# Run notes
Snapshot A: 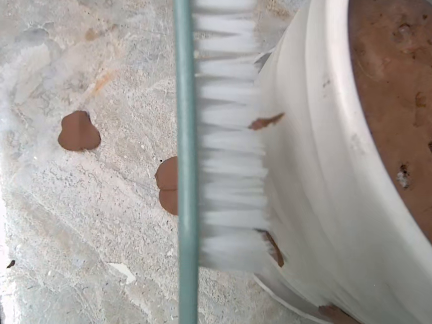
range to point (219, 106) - 9.0 centimetres.
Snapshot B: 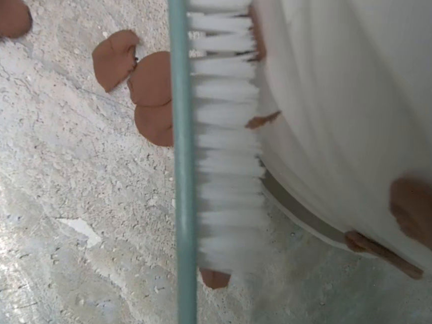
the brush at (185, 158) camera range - 8.0 centimetres.
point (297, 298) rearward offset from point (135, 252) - 3.3 centimetres.
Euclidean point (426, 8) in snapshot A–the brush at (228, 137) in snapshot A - 13.3 centimetres.
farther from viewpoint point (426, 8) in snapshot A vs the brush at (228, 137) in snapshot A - Point (426, 8) in snapshot A.
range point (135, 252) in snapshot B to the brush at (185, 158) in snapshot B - 10.0 centimetres.
